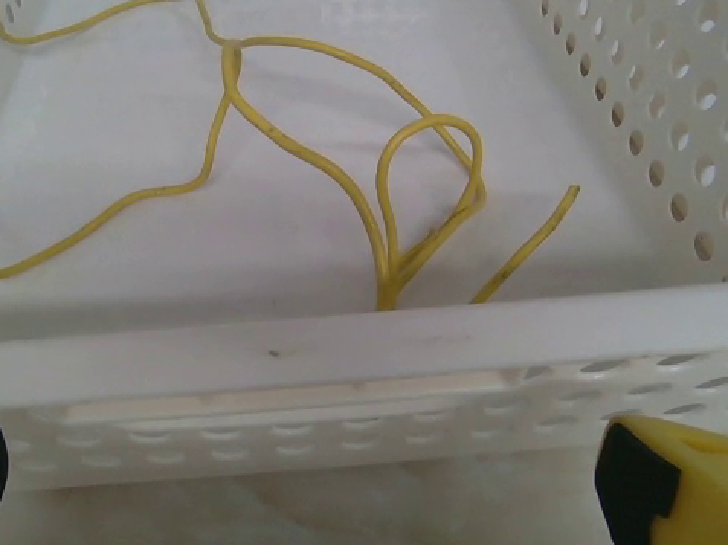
Question: Are the gripper and the white basket at [553, 0] aligned to within 0.049 m? Answer yes or no.
Answer: No.

Question: Compute the depth of the white basket at [553, 0] in camera coordinates. Measure in meters.
Answer: 0.247 m.

